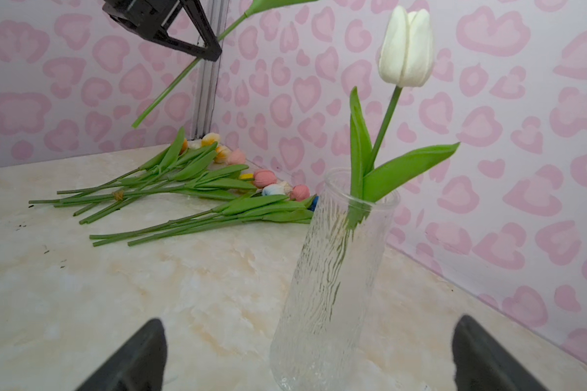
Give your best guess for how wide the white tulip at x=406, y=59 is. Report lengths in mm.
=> 31 mm
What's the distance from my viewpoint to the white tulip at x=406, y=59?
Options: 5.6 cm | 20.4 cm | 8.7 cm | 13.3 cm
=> 20.4 cm
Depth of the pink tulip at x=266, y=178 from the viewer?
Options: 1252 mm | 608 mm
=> 608 mm
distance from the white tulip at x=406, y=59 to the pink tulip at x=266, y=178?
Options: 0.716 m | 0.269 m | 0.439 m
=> 0.439 m
